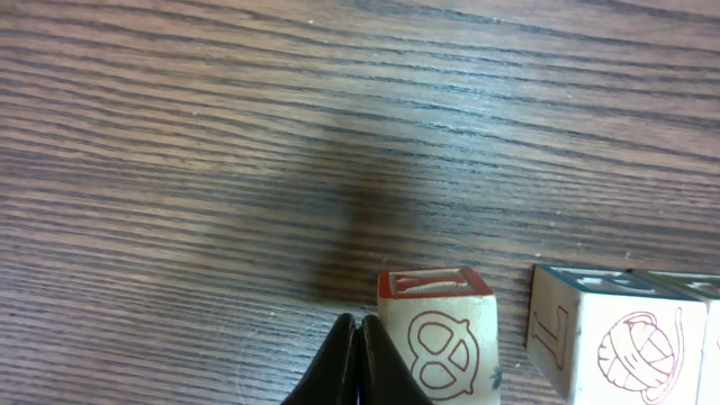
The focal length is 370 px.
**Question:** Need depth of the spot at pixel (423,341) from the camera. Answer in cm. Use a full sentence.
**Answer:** The z-distance from the camera to the spot at pixel (423,341) is 8.9 cm.

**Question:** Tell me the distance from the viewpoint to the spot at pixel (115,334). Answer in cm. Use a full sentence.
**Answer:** The camera's distance to the spot at pixel (115,334) comes out to 12.8 cm.

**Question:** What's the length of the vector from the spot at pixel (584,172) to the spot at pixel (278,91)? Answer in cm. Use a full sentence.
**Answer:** The spot at pixel (278,91) lies at a distance from the spot at pixel (584,172) of about 10.1 cm.

